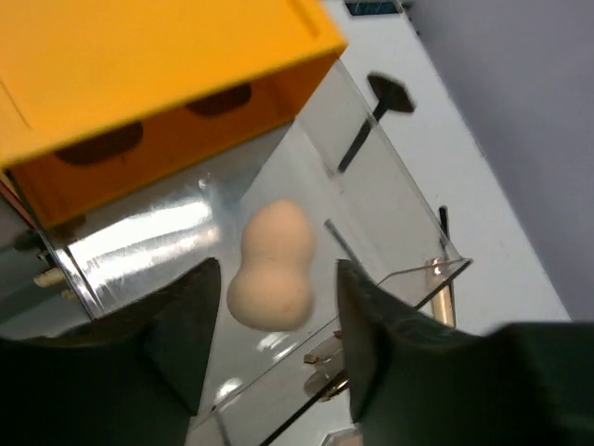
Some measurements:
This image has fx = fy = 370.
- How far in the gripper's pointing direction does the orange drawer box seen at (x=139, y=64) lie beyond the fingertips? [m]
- Close to 0.054 meters.
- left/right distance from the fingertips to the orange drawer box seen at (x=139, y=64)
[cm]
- That's 5.3 centimeters to the left.
